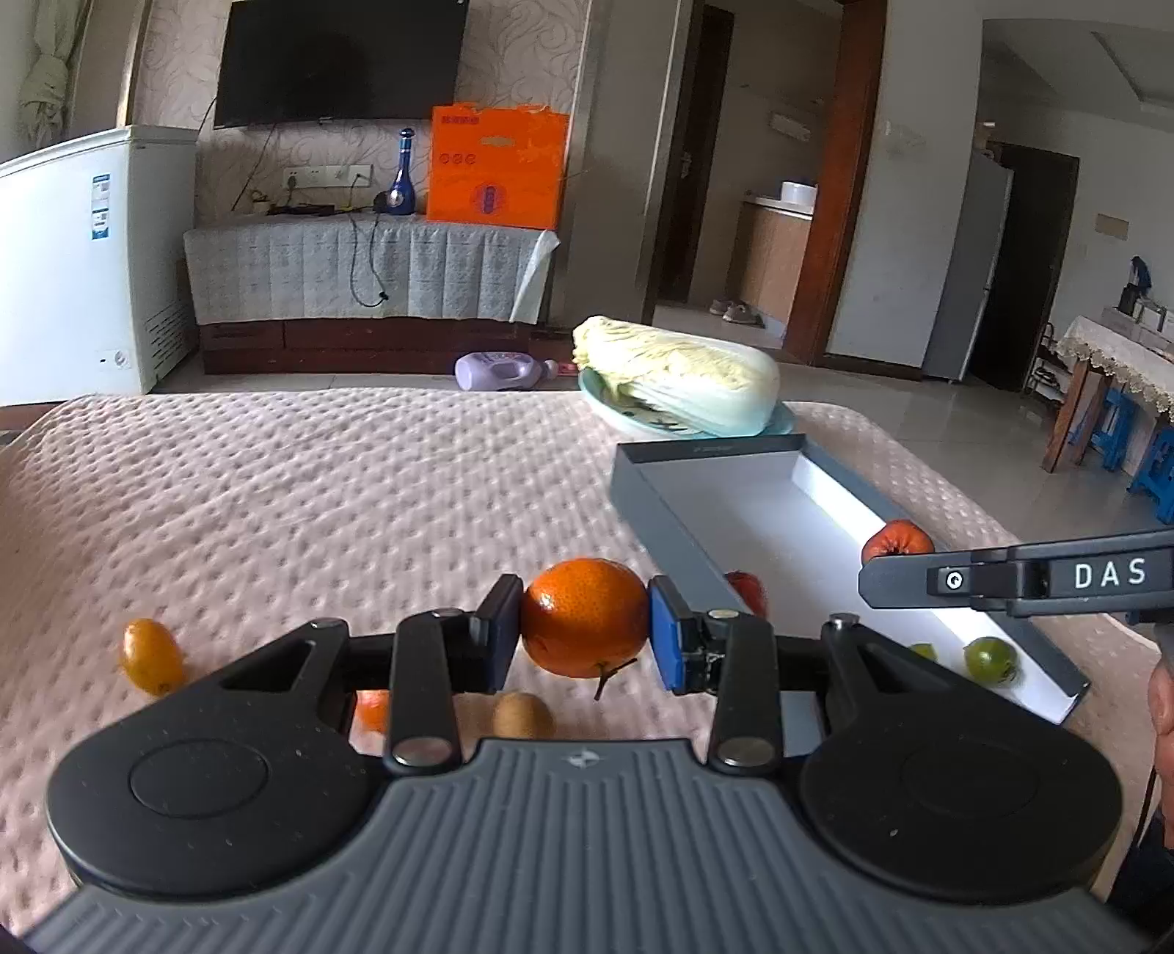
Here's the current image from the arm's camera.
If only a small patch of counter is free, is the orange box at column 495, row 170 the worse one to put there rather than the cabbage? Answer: yes
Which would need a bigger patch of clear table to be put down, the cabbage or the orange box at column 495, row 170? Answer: the orange box
